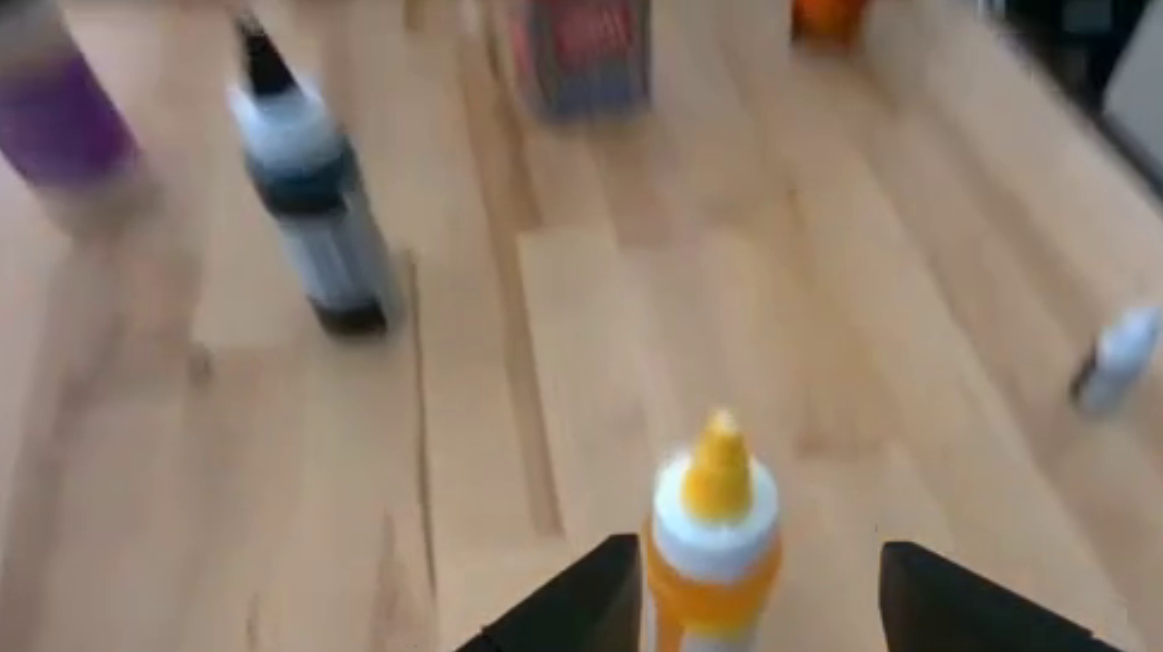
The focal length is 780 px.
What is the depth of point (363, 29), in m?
0.44
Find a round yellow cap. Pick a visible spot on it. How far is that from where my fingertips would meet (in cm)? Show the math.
Where the fingertips would meet: at (764, 570), depth ≈ 11.0 cm
Round yellow cap: at (715, 487), depth ≈ 15.6 cm
Ahead = object depth − fingertip depth = 15.6 − 11.0 = 4.6 cm
Right of the fingertips ≈ -0.5 cm
Down from the fingertips ≈ -0.8 cm
Straight-line distance = √(ahead² + right² + down²) = √(4.6² + (-0.5)² + (-0.8)²) = 4.7 cm
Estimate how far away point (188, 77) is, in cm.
40.7
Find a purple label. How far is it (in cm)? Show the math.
Pixel: (49, 116)
Opposite edges: (1, 145), (99, 85)
Span in pixels = √((99 − 1)² + (145 − 85)²) = 115 px
Physical span ≈ 4.3 cm
Distance from the camera = focal length × physical span ÷ span in pixels = 780 × 4.3 ÷ 115 = 29.2 cm
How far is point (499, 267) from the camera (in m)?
0.34
